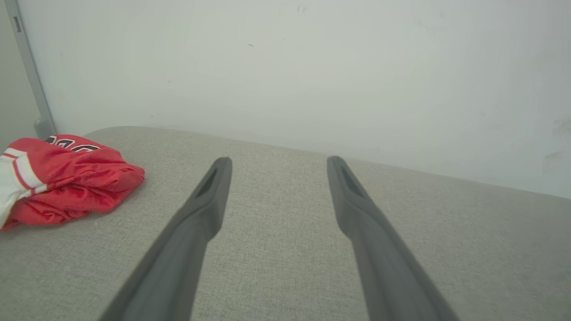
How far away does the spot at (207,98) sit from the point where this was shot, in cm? 64.1
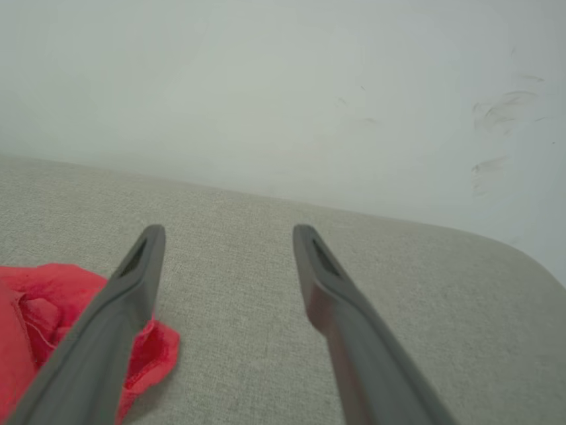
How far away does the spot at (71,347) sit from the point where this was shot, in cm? 6.0
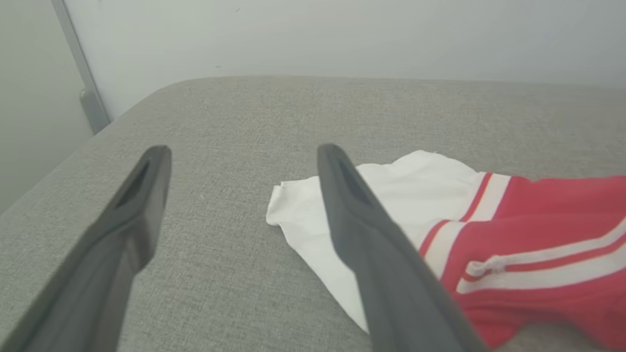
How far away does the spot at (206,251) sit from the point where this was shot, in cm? 24.8
